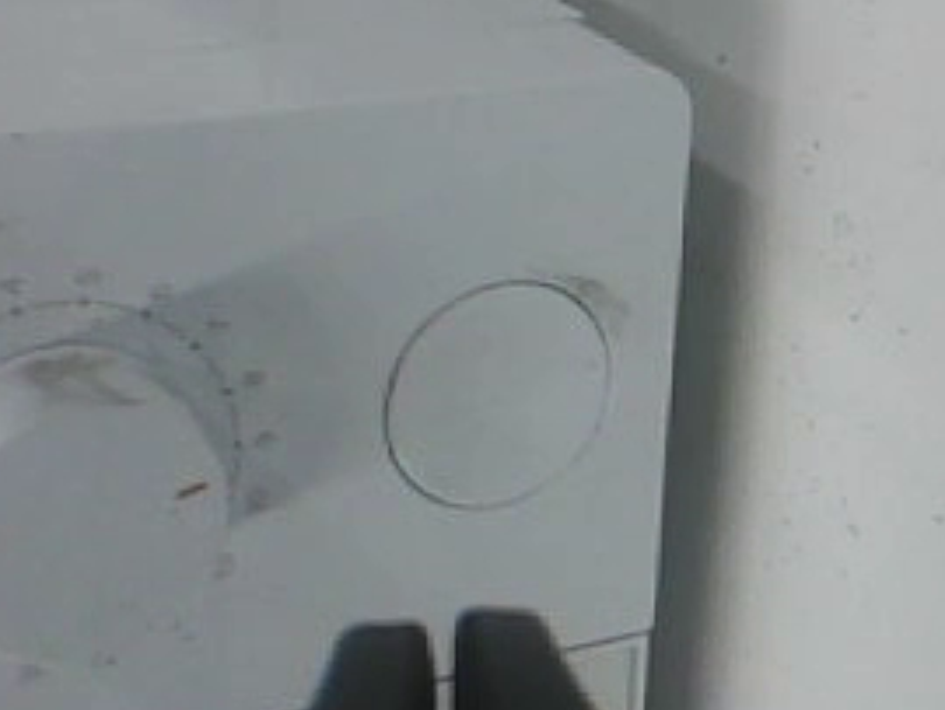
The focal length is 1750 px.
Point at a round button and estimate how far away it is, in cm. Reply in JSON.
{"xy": [495, 400], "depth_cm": 24.8}
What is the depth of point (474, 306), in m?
0.241
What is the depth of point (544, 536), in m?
0.261
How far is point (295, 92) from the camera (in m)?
0.229
